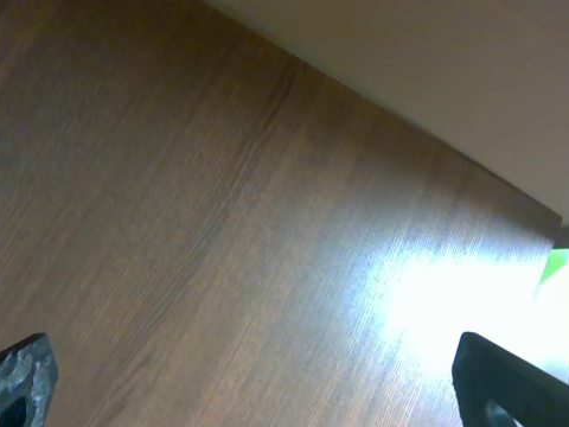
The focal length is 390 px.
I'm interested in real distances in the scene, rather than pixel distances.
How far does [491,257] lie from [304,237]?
23.8cm

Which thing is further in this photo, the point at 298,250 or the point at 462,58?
the point at 298,250

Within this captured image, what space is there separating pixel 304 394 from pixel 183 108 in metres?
0.34

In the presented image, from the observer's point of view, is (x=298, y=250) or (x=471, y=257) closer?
(x=298, y=250)

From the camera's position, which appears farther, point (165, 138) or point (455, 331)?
point (455, 331)

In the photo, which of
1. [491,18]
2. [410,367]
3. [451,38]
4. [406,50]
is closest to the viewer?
[491,18]

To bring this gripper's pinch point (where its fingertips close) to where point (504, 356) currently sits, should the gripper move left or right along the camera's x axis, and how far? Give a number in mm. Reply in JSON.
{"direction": "right", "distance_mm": 52}

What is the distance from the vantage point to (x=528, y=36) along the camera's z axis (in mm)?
313

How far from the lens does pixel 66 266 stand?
0.37m

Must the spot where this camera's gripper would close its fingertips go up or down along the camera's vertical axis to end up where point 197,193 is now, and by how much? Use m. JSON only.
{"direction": "up", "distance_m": 0.056}

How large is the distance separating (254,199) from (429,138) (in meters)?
0.23

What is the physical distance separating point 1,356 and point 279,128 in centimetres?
39.4

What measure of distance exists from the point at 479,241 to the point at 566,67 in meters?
0.22

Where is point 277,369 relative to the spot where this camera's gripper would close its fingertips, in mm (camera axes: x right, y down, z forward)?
(-1, 132, 316)

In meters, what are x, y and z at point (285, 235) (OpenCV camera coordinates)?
(0.000, 0.024, 0.431)

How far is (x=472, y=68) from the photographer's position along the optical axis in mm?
366

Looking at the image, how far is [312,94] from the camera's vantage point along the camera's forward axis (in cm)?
45.9

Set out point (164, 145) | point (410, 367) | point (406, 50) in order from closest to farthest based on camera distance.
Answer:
point (406, 50), point (164, 145), point (410, 367)

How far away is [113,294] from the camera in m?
0.38

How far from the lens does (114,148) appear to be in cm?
39.9

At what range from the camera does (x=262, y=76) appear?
1.469ft

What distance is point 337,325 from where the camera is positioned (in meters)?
0.43

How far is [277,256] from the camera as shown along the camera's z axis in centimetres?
42.6

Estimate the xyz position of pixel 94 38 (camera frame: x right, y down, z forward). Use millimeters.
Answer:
(-211, -194, 409)

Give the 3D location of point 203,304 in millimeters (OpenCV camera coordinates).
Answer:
(-86, 96, 401)

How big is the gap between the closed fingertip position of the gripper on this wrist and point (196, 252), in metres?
0.32

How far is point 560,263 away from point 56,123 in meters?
0.62
